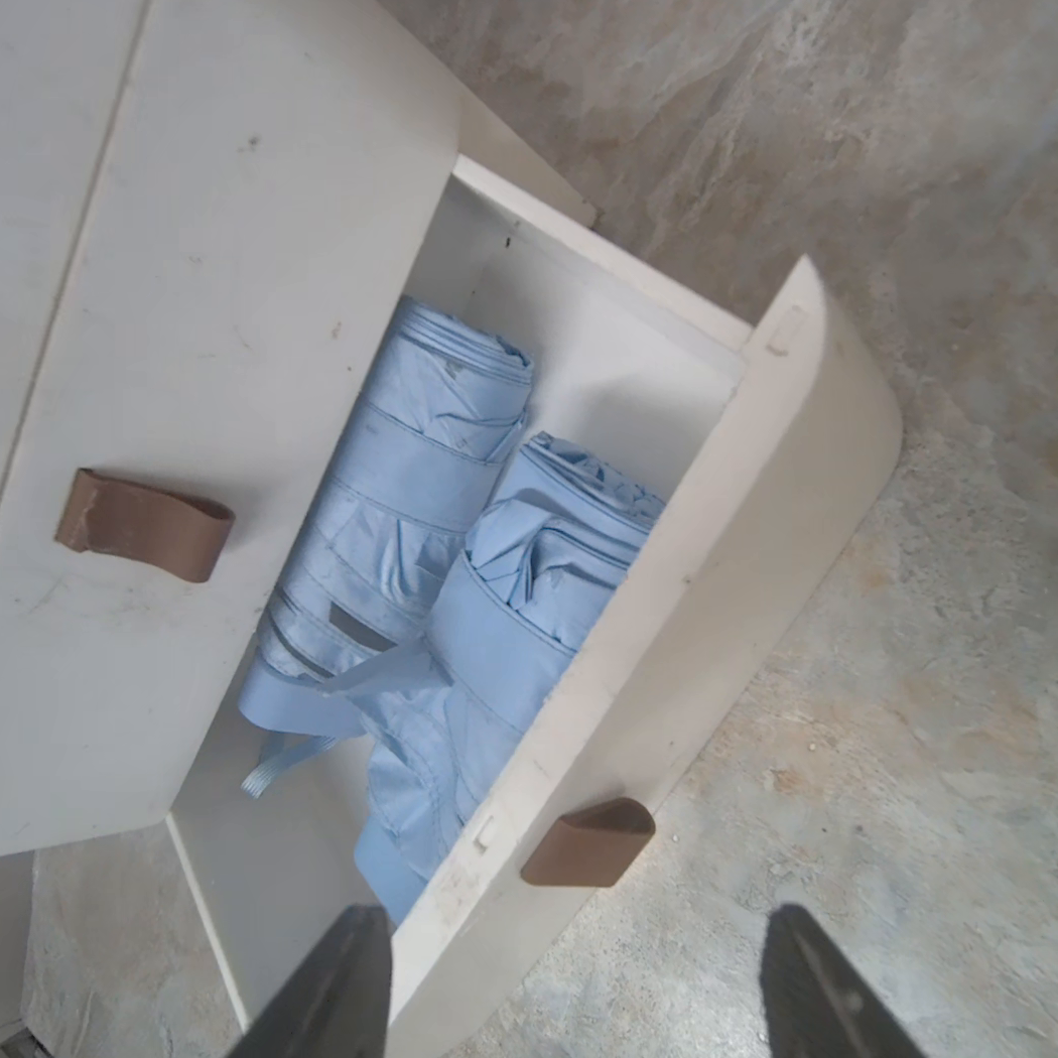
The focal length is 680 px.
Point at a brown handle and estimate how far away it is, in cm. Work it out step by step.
Pixel: (131, 520)
Opposite edges: (136, 560), (155, 488)
Apparent size = √((155 − 136)² + (560 − 488)²) = 74 px
Physical size ≈ 2.0 cm
Depth = focal length × physical size / apparent size = 680 × 2.0 / 74 = 18.4 cm
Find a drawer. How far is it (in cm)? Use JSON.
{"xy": [750, 419], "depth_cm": 13.2}
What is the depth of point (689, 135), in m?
0.23
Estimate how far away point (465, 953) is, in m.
0.18
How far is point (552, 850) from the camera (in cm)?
16.8
